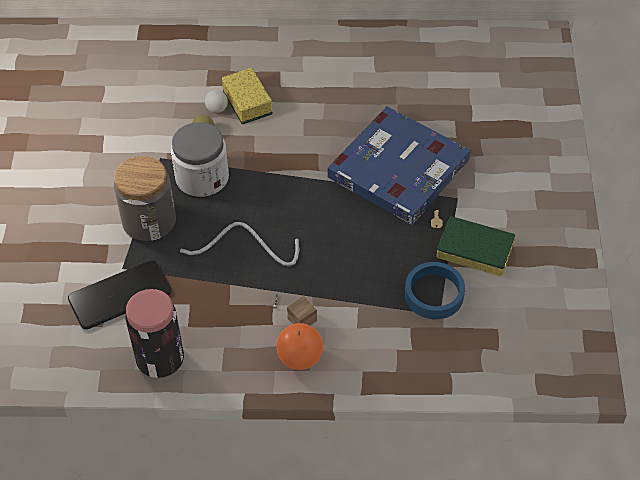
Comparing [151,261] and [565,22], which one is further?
[565,22]

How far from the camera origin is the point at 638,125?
3202mm

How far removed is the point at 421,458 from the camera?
8.643 feet

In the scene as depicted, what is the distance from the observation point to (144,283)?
1.935 metres

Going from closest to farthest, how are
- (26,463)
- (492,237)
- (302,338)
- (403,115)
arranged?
(302,338), (492,237), (403,115), (26,463)

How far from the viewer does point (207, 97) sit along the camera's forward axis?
2.140 metres

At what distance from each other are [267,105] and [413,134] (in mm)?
259

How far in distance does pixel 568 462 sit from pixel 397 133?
0.931m

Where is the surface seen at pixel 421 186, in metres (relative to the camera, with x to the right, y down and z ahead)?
(0.166, -0.088, 2.024)

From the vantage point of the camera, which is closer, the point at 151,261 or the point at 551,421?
the point at 551,421

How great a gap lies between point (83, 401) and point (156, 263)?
0.853ft

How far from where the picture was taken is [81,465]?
8.638 feet

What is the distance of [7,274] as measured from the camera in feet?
6.425

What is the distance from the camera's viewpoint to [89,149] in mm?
2115

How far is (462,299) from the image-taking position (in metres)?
1.901

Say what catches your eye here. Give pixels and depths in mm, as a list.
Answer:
- phone (115, 293): 1924 mm

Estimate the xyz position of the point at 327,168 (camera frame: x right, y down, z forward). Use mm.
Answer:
(12, -119, 2053)

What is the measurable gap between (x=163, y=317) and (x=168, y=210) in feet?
0.893
